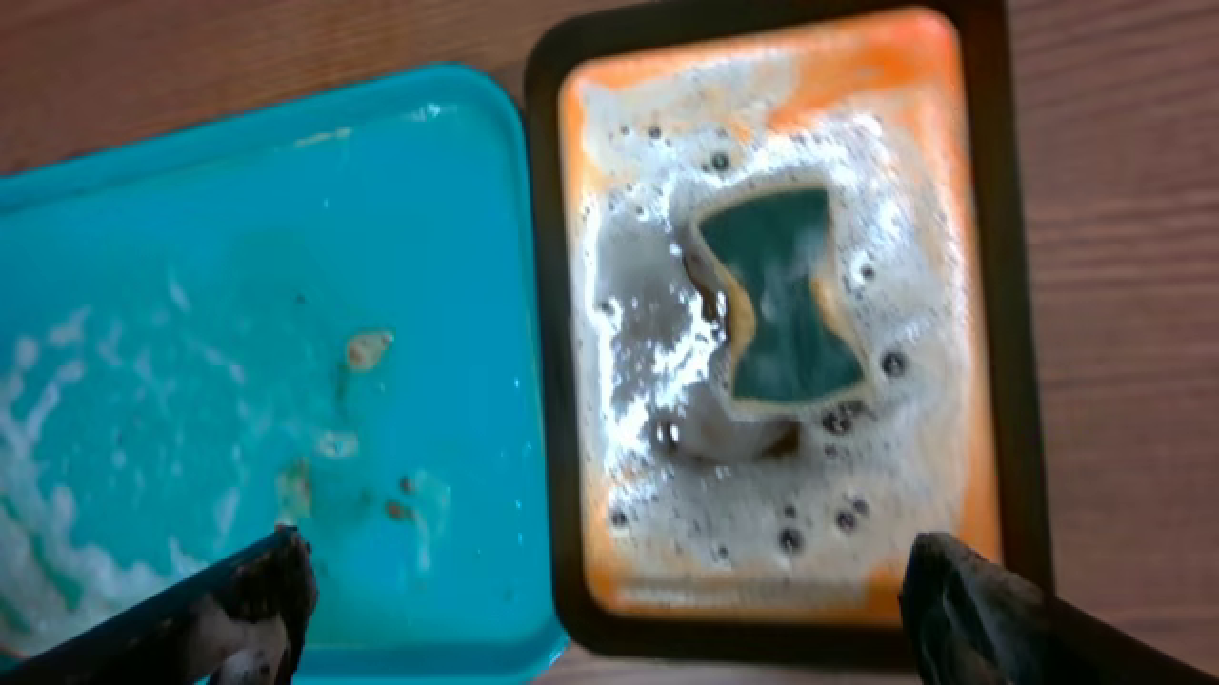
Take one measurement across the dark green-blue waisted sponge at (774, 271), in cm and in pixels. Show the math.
Real span ≈ 8.4 cm
Edge pixels: (760, 197), (799, 403)
Apparent span = √((799 − 760)² + (403 − 197)²) = 210 px
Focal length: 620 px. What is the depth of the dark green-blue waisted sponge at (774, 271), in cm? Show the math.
Depth = focal length × real span ÷ apparent span = 620 × 8.4 ÷ 210 = 24.8 cm
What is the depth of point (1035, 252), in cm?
25.1
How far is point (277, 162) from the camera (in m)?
0.34
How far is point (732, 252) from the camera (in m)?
0.26
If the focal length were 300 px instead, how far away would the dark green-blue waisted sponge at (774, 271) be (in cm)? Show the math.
Depth = focal length × real span ÷ apparent span = 300 × 8.4 ÷ 210 = 12.0 cm
